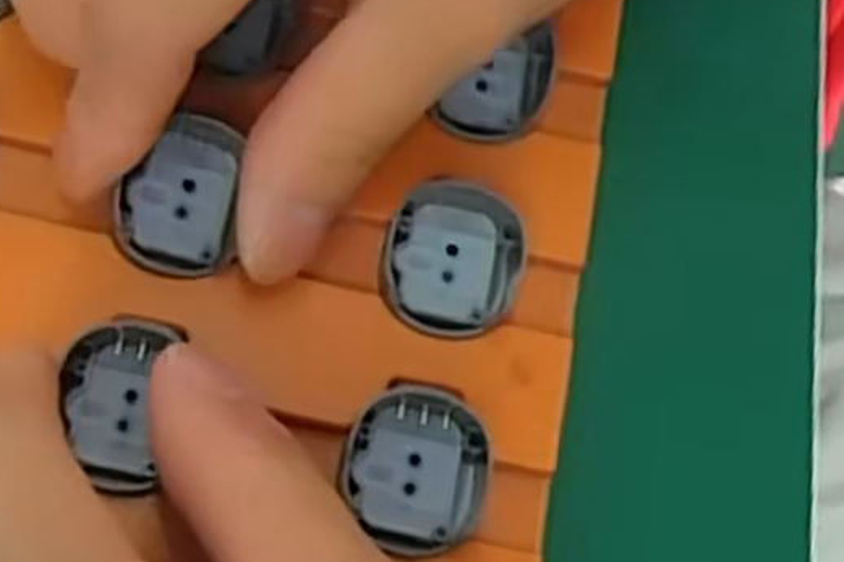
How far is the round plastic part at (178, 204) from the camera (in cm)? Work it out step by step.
Opposite edges: (179, 111), (178, 277)
Real span ≈ 3.0 cm
Span in pixels = √((179 − 178)² + (277 − 111)²) = 166 px
Focal length ≈ 1270 px
Distance from the camera = focal length × real span ÷ span in pixels = 1270 × 3.0 ÷ 166 = 23.0 cm
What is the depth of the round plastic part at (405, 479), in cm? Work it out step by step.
Opposite edges: (413, 383), (413, 556)
Real span ≈ 3.0 cm
Span in pixels = 556 − 383 = 173 px
Distance from the camera = focal length × real span ÷ span in pixels = 1270 × 3.0 ÷ 173 = 22.0 cm
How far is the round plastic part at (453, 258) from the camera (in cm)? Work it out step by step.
Opposite edges: (453, 179), (453, 337)
Real span ≈ 2.9 cm
Span in pixels = 337 − 179 = 158 px
Distance from the camera = focal length × real span ÷ span in pixels = 1270 × 2.9 ÷ 158 = 23.3 cm
